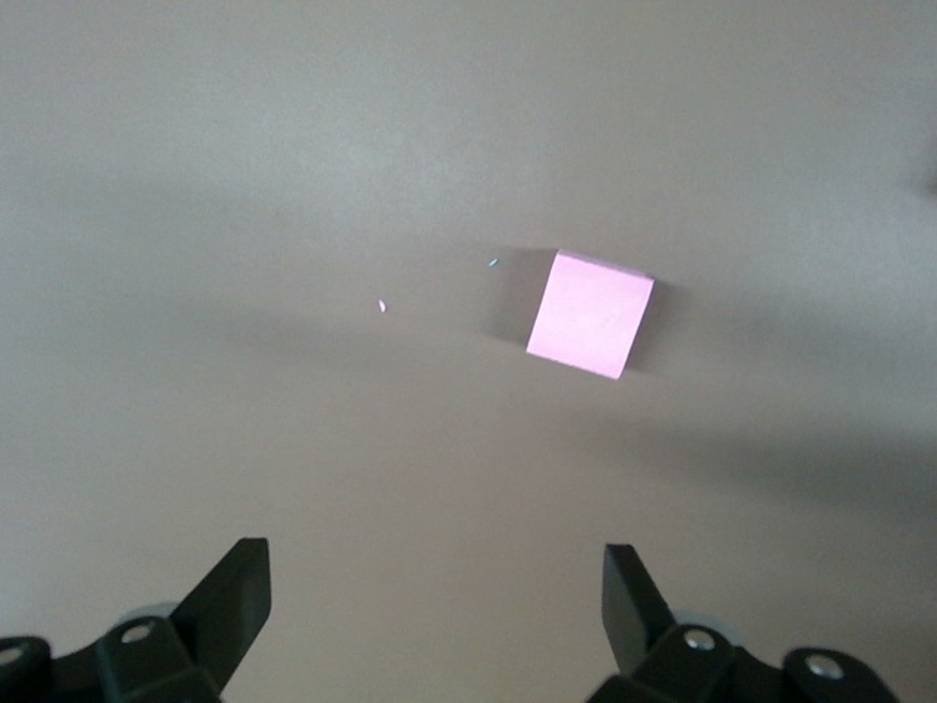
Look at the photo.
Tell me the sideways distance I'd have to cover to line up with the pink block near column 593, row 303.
right: 8.2cm
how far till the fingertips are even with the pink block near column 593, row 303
about 18.5cm
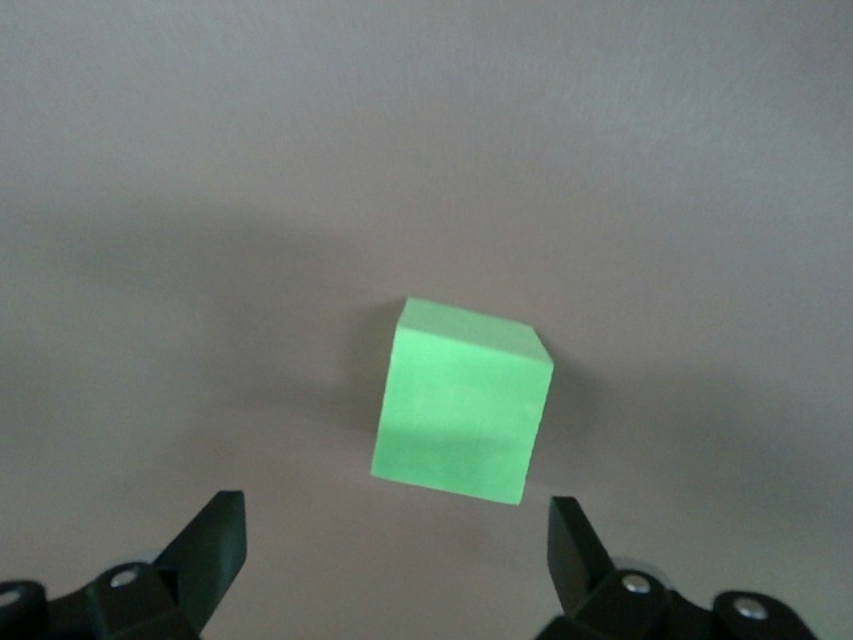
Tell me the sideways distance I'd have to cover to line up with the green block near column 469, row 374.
right: 2.4cm
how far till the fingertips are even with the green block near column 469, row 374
about 2.0cm
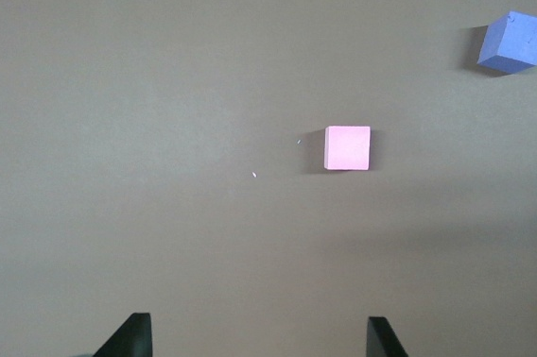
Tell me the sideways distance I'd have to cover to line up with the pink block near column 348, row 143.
right: 10.5cm
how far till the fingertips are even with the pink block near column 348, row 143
about 37.8cm
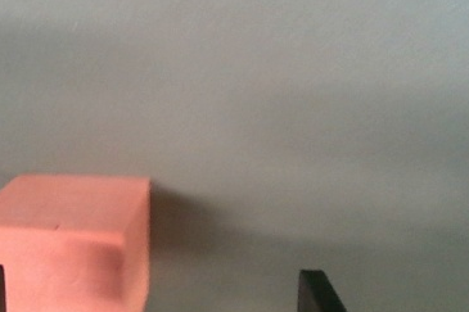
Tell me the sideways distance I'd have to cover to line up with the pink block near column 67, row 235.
left: 3.1cm
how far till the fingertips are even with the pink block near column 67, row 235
about 1.4cm
